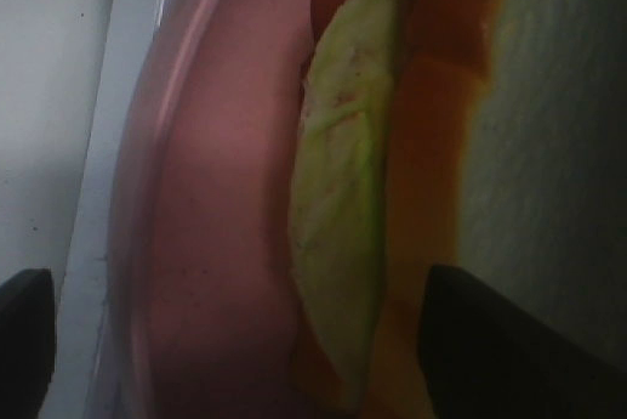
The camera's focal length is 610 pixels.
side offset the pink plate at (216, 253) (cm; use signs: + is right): -0.5
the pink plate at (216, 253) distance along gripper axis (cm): 4.0
